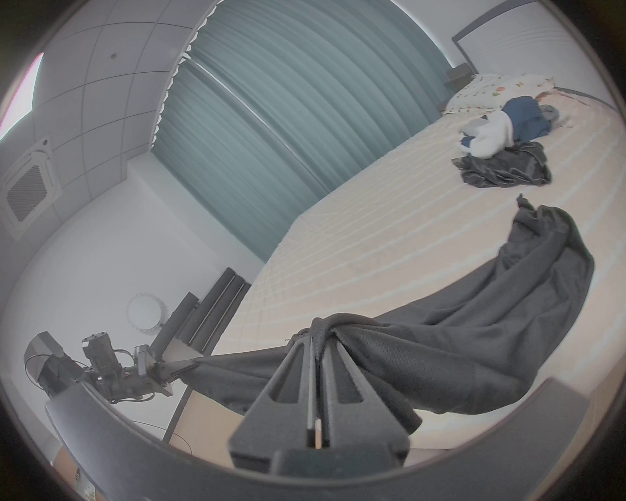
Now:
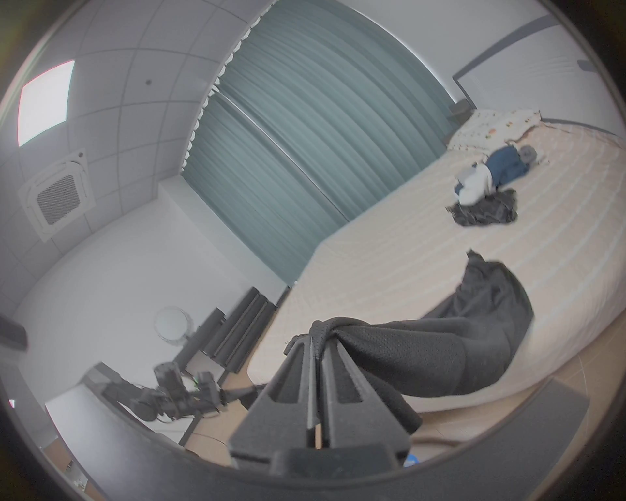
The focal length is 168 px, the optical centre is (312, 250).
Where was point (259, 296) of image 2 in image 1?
[236, 277]
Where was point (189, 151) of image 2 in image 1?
[158, 124]
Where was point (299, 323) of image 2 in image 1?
[260, 309]
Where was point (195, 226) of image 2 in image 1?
[165, 205]
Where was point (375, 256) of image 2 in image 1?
[354, 228]
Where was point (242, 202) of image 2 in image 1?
[214, 175]
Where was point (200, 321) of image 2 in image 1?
[174, 307]
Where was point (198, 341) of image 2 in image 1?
[171, 328]
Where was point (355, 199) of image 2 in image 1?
[337, 169]
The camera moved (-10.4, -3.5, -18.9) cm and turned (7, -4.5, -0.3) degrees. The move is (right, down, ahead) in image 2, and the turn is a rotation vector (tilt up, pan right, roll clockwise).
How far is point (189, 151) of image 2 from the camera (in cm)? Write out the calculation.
In image 1: (158, 124)
Lens distortion: too large to triangulate
Depth by eye: about 212.4 cm
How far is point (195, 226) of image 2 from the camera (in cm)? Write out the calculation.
In image 1: (165, 205)
Lens distortion: too large to triangulate
Depth by eye: about 233.9 cm
